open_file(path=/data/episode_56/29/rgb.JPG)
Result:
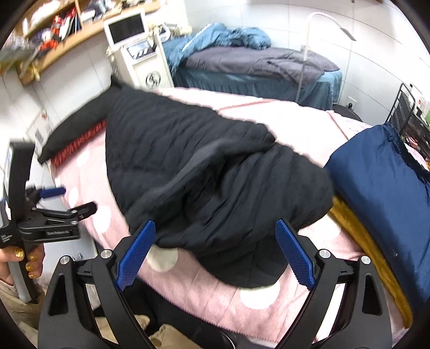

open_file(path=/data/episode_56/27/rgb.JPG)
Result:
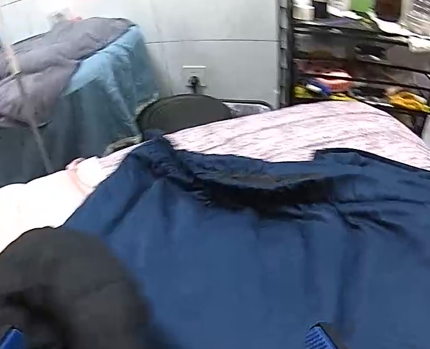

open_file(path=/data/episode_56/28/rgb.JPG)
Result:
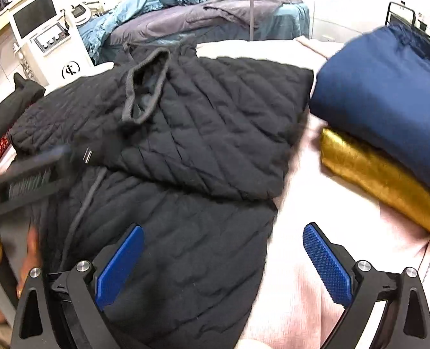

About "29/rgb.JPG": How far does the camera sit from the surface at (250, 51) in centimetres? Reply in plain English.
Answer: The surface at (250, 51) appears at a camera distance of 109.7 centimeters.
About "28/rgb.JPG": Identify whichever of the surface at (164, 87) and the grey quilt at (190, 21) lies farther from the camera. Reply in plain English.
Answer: Of the surface at (164, 87) and the grey quilt at (190, 21), the camera is farther from the grey quilt at (190, 21).
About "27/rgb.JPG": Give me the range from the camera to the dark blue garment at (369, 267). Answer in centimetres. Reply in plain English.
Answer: The z-distance from the camera to the dark blue garment at (369, 267) is 23.3 centimeters.
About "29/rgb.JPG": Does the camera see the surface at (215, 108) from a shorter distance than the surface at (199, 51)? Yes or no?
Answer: yes
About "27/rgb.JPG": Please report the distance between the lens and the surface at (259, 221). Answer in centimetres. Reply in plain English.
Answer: The surface at (259, 221) sits 29.7 centimeters from the camera.
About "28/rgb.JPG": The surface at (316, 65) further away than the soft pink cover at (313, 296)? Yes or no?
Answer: yes
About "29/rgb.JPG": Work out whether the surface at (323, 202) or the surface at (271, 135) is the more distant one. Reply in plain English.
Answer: Out of the surface at (323, 202) and the surface at (271, 135), the one further from the camera is the surface at (271, 135).
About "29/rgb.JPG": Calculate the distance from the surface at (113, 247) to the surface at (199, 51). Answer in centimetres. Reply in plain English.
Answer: Between the surface at (113, 247) and the surface at (199, 51), the distance is 167.8 centimeters.
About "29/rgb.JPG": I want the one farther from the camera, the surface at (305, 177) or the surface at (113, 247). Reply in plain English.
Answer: Measured from the camera, the farther of the surface at (305, 177) and the surface at (113, 247) is the surface at (113, 247).
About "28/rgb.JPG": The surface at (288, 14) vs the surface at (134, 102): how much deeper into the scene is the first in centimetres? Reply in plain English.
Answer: With the surface at (134, 102) set to zero depth, the surface at (288, 14) sits at 37.6 centimeters.
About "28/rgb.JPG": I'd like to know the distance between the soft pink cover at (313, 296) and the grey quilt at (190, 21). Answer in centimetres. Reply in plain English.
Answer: From the soft pink cover at (313, 296) to the grey quilt at (190, 21) it is 98.8 centimeters.
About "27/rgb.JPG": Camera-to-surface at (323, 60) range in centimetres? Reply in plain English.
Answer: Relative to the camera, the surface at (323, 60) sits at a depth of 71.1 centimeters.
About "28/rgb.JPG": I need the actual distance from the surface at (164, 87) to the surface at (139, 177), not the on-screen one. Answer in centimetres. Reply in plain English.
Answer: In the real scene, the surface at (164, 87) and the surface at (139, 177) are separated by 11.1 centimeters, point to point.
